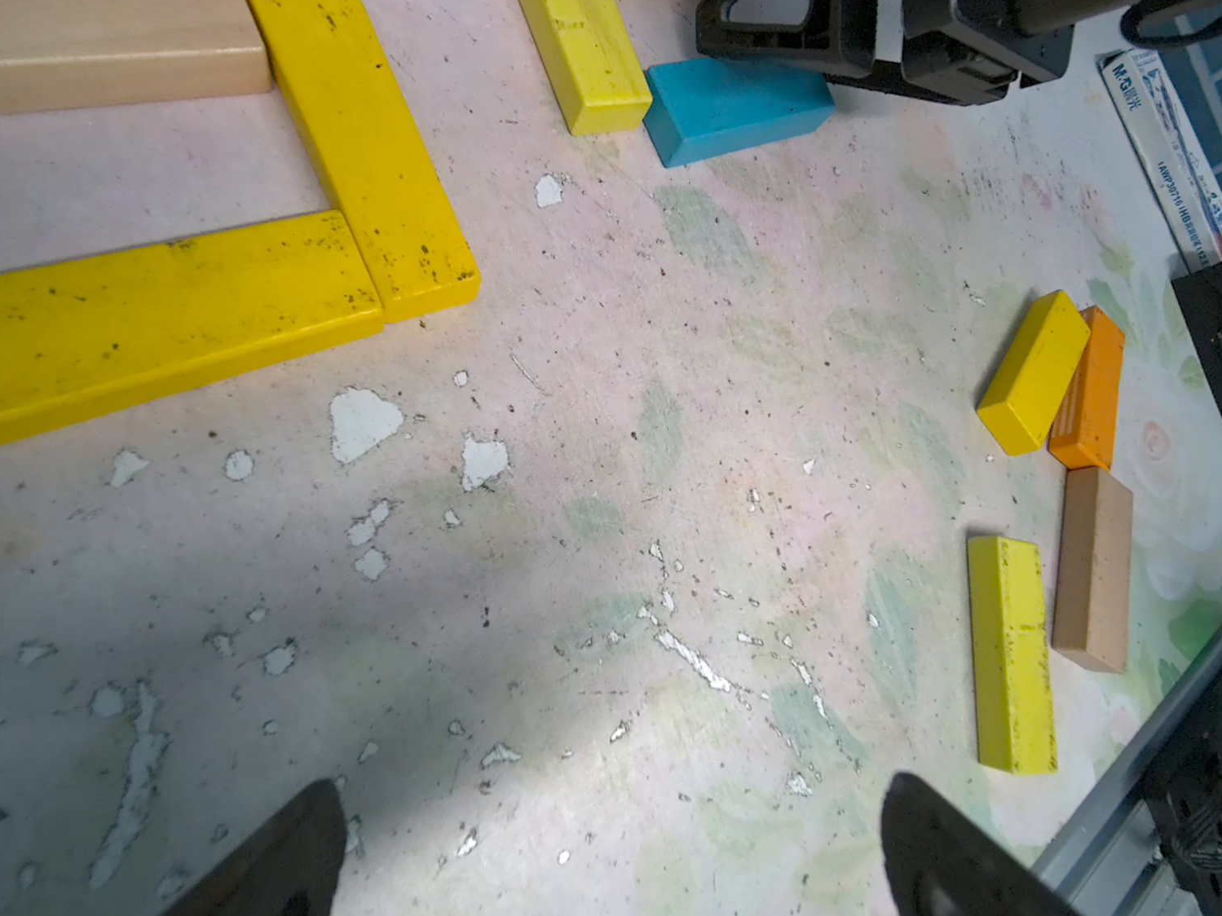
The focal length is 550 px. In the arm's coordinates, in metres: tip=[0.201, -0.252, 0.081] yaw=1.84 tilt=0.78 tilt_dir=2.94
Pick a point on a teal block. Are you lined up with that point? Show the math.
Teal block: pixel (725, 107)
Where the gripper would land if lowered straight down: (512, 711)
Gap right in the picture ≈ 0.068 m
Gap up in the picture ≈ 0.199 m
Picture right, in the arm's axes = (cos(yaw), sin(yaw)) = (cos(1.84), sin(1.84)) = (-0.266, 0.964)
Picture up, in the arm's axes = (-sin(yaw), cos(yaw)) = (-0.964, -0.266)
Move = gap right × picture right + gap up × picture up = 0.068 × (-0.266, 0.964) + 0.199 × (-0.964, -0.266) = (-0.210, 0.013) m
Target = tip + move = (0.201, -0.252) + (-0.210, 0.013) = (-0.009, -0.239) m
Distance to move = √((-0.210)² + 0.013²) = 0.210 m
Lined up (within 0.02 m)? 0.210 ≥ 0.02, so no
